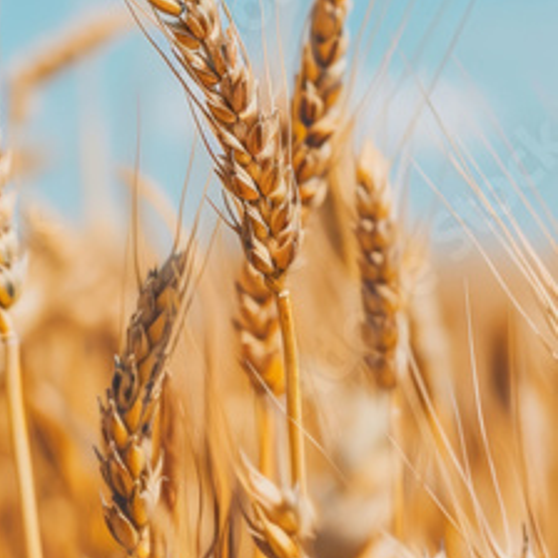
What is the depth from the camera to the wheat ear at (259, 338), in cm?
82.8
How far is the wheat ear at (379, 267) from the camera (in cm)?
83.3
